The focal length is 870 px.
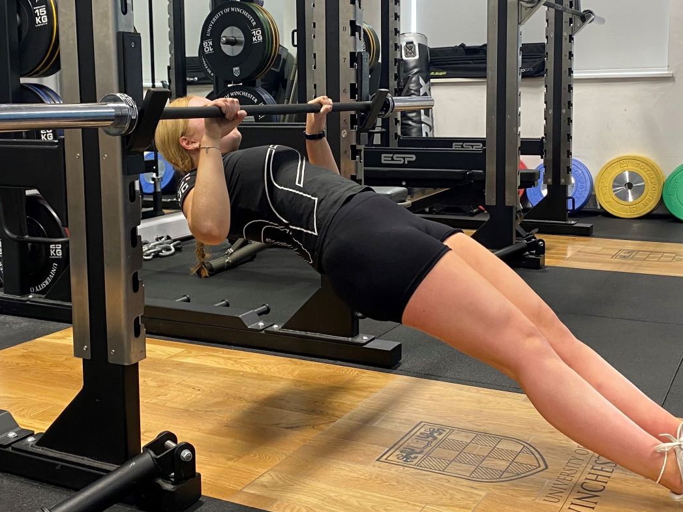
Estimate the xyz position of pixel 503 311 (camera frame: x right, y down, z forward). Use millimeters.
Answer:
(327, 112, 1784)

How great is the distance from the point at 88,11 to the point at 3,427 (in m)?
1.02

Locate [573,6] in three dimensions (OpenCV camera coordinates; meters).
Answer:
(1.49, -1.61, 5.58)

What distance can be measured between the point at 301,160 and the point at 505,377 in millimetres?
1040

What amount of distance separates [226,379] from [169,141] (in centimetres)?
89

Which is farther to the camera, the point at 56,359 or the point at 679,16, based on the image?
the point at 679,16

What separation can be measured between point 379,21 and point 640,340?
465 centimetres

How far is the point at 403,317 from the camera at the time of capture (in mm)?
1865

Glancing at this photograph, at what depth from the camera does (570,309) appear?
366 cm

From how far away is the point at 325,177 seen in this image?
2.09 metres

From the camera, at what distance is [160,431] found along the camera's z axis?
2264mm

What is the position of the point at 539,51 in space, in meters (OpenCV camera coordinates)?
(1.55, -1.60, 6.79)

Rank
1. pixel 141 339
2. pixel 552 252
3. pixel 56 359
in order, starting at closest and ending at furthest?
pixel 141 339, pixel 56 359, pixel 552 252

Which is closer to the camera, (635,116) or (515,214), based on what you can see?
(515,214)

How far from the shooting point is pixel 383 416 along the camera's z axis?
2409mm

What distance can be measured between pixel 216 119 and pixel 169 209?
13.7ft

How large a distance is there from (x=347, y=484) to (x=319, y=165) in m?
0.92

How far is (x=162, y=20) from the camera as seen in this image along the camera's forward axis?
345 inches

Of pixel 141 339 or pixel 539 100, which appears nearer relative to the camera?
pixel 141 339

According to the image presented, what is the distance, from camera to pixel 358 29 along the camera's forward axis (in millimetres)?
2978

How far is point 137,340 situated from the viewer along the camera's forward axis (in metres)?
1.86

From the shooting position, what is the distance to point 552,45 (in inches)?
218

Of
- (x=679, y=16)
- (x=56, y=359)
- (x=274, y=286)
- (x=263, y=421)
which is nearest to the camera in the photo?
(x=263, y=421)
